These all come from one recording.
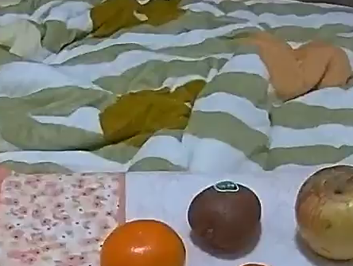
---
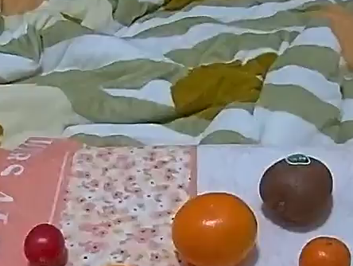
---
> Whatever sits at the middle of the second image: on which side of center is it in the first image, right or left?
left
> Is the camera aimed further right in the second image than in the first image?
no
